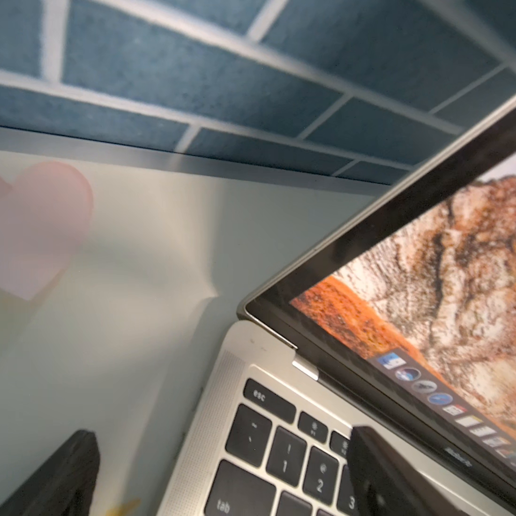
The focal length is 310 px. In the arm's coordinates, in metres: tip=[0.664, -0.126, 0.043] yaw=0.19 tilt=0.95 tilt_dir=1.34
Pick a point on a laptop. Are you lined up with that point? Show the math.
Laptop: pixel (474, 325)
Where the gripper would land if lowered vertically: (193, 426)
Error right in the picture: about 0.083 m
Error up in the picture: about 0.032 m
Picture right, in the arm's axes = (cos(yaw), sin(yaw)) = (cos(0.19), sin(0.19)) = (0.982, 0.189)
Picture up, in the arm's axes = (-sin(yaw), cos(yaw)) = (-0.189, 0.982)
Move = error right * picture right + error up * picture up = 0.083 * (0.982, 0.189) + 0.032 * (-0.189, 0.982) = (0.075, 0.047) m
Goal = tip + move = (0.664, -0.126) + (0.075, 0.047) = (0.739, -0.079) m
Distance to move = sqrt(0.075^2 + 0.047^2) = 0.089 m
Lined up (within 0.02 m)? 0.089 >= 0.02, so no
